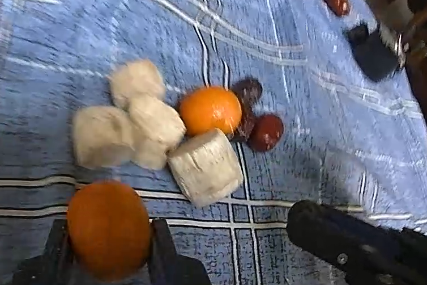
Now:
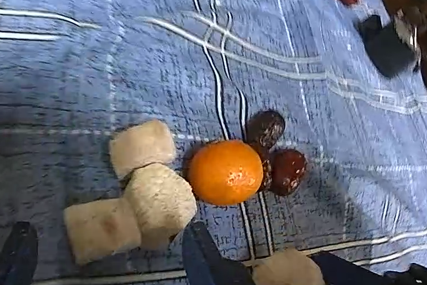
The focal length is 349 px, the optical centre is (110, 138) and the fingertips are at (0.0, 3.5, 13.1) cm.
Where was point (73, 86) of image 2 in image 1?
[82, 37]
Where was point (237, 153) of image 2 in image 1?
[221, 95]
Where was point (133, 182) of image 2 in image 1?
[129, 108]
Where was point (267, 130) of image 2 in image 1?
[246, 90]
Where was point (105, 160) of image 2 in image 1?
[105, 96]
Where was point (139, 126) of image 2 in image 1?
[136, 63]
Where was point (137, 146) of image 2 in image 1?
[134, 76]
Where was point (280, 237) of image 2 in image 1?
[256, 185]
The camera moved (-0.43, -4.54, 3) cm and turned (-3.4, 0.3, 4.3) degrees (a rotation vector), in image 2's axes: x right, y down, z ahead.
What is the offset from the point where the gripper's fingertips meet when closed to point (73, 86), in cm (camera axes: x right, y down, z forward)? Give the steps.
Match in image 1: (82, 37)
Lens distortion: small
With the camera's turn undone = (82, 37) rotated by (3.4, -0.3, -4.3) degrees = (71, 17)
Parallax in y = 17 − 86 = -69 px
Pixels from centre = 17 − 138 = -121 px
Depth = (focal length × move down − pixels from centre × move ahead) / parallax = (349 × (-4.54) − (-121) × 3) / (-69) = (-1584.46 − (-363)) / (-69) = -1221.46 / (-69) = 17.7 cm
Right of the camera = (x − centre x) × depth / focal length = (73 − 110) × 17.7 / 349 = -1.9 cm
Down from the camera = (y − centre y) × depth / focal length = (86 − 138) × 17.7 / 349 = -2.6 cm
Offset = (right, down, depth) − fingertips = (-1.9, -2.6, 17.7) − (0.0, 3.5, 13.1) = (-1.9, -6.1, 4.6) cm
Between the fingers? no
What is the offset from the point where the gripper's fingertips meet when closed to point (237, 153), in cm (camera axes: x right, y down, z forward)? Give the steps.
Match in image 1: (221, 95)
Lens distortion: small
With the camera's turn undone = (221, 95) rotated by (3.4, -0.3, -4.3) degrees = (216, 66)
Parallax in y = 66 − 153 = -87 px
Pixels from centre = 66 − 138 = -72 px
Depth = (focal length × move down − pixels from centre × move ahead) / parallax = (349 × (-4.54) − (-72) × 3) / (-87) = (-1584.46 − (-216)) / (-87) = -1368.46 / (-87) = 15.7 cm
Right of the camera ≈ 6.0 cm
Down from the camera ≈ 0.7 cm
Offset = (right, down, depth) − fingertips = (6.0, 0.7, 15.7) − (0.0, 3.5, 13.1) = (6.0, -2.8, 2.6) cm
Between the fingers? no
